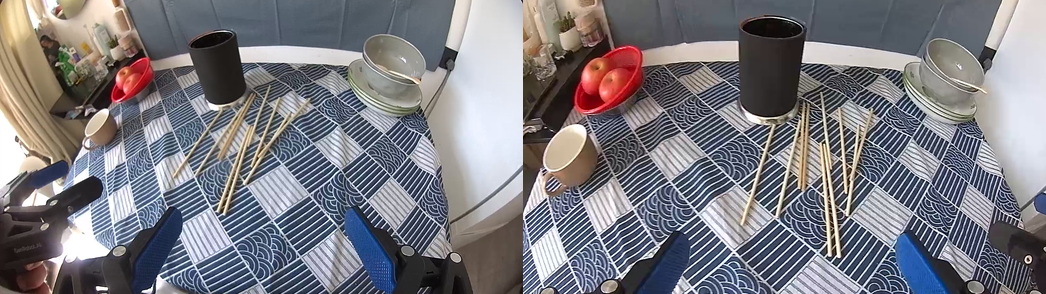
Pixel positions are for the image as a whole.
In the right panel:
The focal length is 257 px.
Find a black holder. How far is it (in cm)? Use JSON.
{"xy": [772, 69], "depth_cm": 37.2}
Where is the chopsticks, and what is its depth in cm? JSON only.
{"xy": [826, 189], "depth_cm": 37.6}
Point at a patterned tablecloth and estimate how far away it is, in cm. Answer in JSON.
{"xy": [717, 290], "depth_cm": 27.6}
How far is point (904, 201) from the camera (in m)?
0.38
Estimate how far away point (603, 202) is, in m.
0.32
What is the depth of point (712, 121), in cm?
44.6
